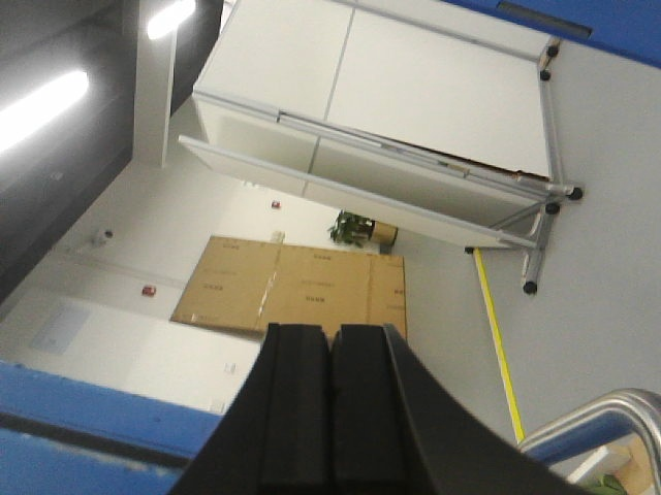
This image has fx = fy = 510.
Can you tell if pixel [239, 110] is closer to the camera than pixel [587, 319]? no
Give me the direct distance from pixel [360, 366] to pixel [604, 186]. approximately 2.23 m
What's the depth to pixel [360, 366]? approximately 0.10 m
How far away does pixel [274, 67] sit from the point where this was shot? approximately 2.56 m
